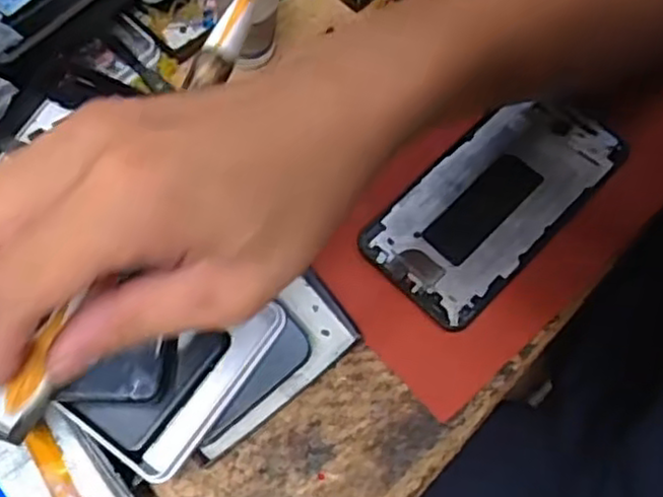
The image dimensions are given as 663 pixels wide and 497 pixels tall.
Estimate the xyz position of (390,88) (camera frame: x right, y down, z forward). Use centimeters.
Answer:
(2.0, -5.4, 24.5)

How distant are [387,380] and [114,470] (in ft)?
0.464

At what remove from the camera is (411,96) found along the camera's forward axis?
0.248 m

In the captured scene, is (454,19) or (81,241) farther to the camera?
(454,19)

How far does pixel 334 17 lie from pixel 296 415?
248 mm

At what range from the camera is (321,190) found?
23.1 centimetres

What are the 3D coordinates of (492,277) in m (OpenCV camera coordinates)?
(0.087, 0.016, 0.388)

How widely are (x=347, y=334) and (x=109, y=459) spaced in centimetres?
13.1

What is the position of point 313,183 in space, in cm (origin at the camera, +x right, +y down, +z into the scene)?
(-0.6, -2.1, 22.9)

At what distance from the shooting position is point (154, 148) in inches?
8.08

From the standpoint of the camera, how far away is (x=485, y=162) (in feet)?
1.351

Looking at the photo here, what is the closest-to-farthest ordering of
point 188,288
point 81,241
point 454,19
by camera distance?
point 81,241
point 188,288
point 454,19

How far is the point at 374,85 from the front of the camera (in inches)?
9.60

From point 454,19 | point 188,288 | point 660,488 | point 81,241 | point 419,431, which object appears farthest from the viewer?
point 660,488

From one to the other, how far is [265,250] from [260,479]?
0.182 meters

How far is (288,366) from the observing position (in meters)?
0.365

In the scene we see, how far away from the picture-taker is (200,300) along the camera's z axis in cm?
23.3

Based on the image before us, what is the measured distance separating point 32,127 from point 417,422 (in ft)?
0.836

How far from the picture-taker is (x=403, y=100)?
247 mm

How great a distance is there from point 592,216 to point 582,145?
0.042m

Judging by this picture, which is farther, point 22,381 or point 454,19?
point 454,19

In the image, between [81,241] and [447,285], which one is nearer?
[81,241]

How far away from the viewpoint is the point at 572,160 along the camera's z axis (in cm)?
41.2
